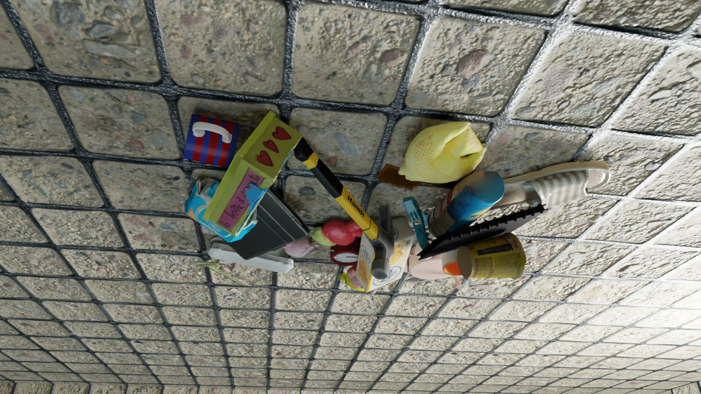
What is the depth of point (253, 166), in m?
0.83
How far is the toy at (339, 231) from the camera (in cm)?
114.5
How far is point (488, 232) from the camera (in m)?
1.01
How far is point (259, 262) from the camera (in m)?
1.21
